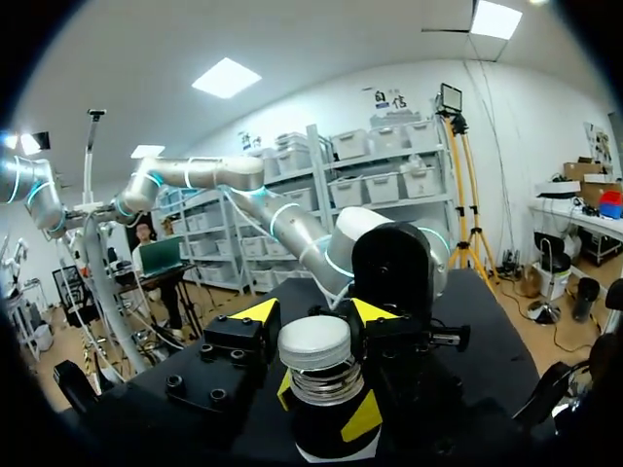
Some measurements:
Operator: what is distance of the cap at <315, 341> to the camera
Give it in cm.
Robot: Somewhere near 8.7 cm.
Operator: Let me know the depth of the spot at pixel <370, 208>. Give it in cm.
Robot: It's roughly 175.2 cm from the lens.
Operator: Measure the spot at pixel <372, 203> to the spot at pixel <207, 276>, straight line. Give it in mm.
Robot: The distance is about 2680 mm.
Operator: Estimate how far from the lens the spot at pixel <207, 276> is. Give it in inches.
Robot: Approximately 113.6 in.
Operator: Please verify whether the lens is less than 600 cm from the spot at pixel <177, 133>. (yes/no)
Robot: Yes
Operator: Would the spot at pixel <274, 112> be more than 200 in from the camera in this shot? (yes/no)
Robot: No
